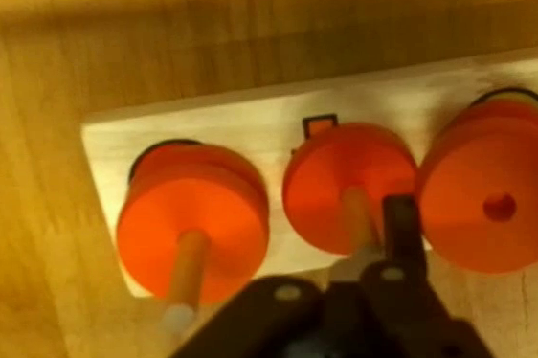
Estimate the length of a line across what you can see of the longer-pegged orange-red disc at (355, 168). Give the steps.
Physical size: about 3.6 cm
Endpoints: (309, 244), (381, 127)
Size in pixels = sqrt((381 - 309)^2 + (244 - 127)^2) = 137 px
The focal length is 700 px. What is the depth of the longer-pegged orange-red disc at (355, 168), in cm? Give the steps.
Depth = focal length * physical size / size in pixels = 700 * 3.6 / 137 = 18.4 cm
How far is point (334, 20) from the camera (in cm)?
18.6
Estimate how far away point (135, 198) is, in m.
0.163
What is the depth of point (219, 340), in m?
0.106
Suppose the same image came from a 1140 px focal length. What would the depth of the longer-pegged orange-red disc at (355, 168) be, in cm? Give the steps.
Depth = focal length * physical size / size in pixels = 1140 * 3.6 / 137 = 30.0 cm
